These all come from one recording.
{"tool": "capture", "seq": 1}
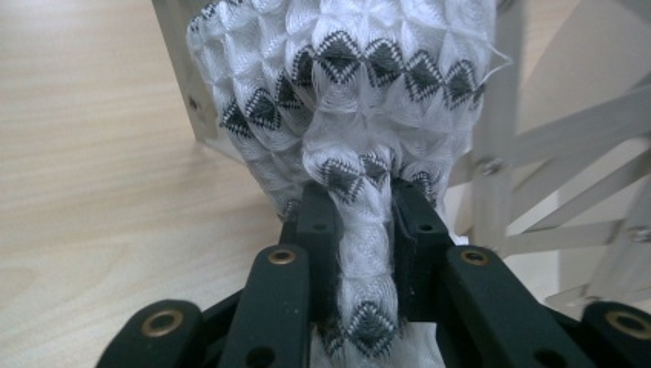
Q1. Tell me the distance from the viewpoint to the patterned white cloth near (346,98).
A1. 3.2 inches

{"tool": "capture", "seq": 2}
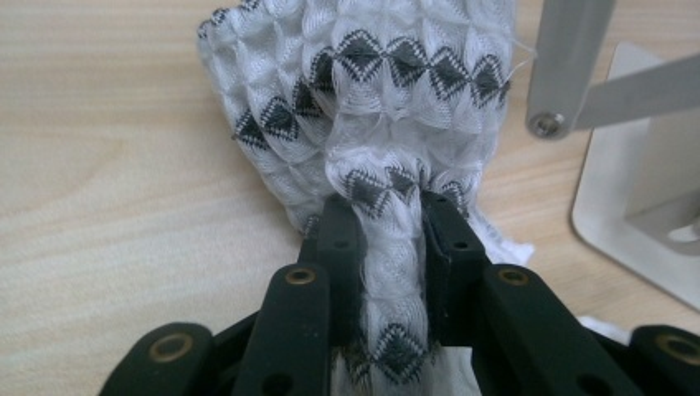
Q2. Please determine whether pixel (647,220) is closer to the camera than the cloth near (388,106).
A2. Nope

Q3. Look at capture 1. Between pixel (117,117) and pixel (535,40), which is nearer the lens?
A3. Pixel (117,117)

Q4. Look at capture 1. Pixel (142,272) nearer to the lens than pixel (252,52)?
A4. Nope

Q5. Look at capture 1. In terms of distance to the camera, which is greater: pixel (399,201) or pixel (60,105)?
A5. Pixel (60,105)

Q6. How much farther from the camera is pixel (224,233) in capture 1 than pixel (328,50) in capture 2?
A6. 4.6 inches

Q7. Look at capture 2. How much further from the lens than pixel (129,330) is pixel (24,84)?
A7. 0.9 inches

